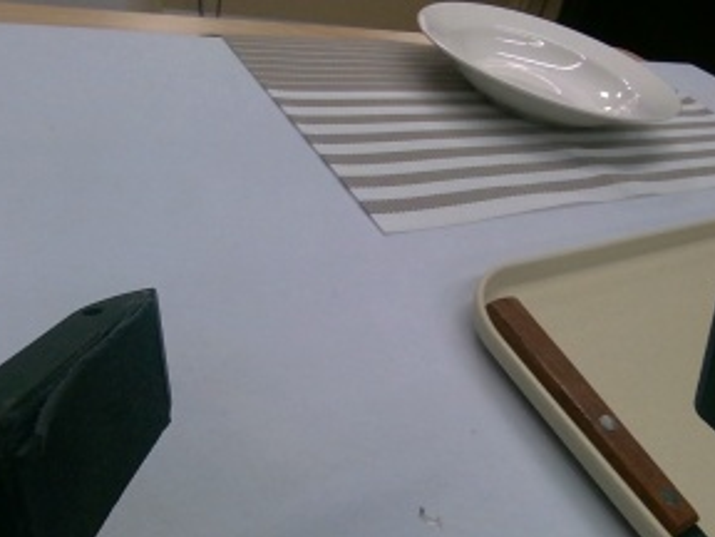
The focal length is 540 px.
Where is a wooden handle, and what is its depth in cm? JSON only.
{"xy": [522, 331], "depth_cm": 20.2}
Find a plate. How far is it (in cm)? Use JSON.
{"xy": [544, 68], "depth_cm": 47.5}
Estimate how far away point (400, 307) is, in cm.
22.0
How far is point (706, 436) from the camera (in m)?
0.20
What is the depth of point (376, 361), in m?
0.20
